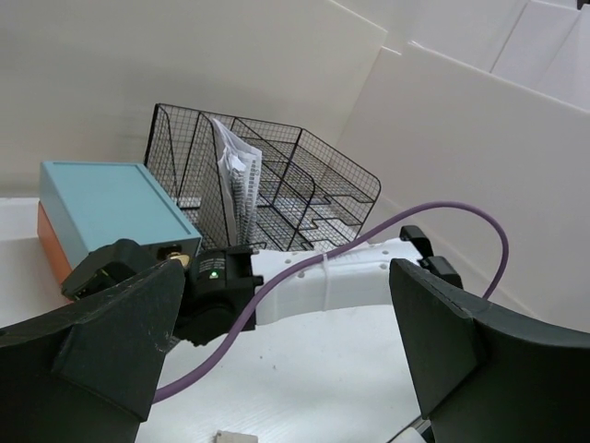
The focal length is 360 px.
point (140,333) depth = 10.8 centimeters
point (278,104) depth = 95.2 centimeters
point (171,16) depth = 68.3 centimeters
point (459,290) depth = 10.4 centimeters
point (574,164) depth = 73.9 centimeters
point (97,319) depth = 8.6 centimeters
